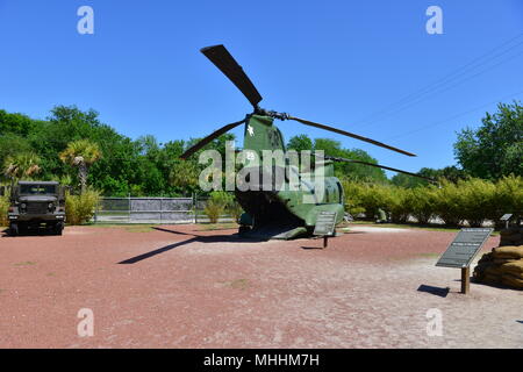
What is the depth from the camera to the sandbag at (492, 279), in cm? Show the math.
Edges: (484, 277), (501, 281)
Actual span across the line of sight: about 31.4 cm
Apparent span = sqrt((501 - 484)^2 + (281 - 277)^2) = 17 px
Focal length: about 370 px
Distance = focal length * actual span / apparent span = 370 * 31.4 / 17 = 683.4 cm
